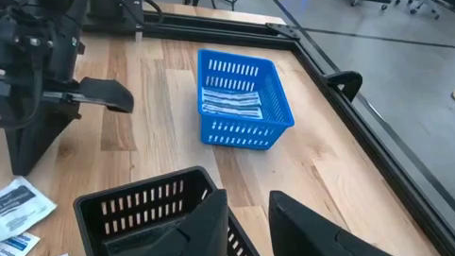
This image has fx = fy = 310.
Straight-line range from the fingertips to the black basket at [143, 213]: 19 cm.
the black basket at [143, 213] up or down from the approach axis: Down.
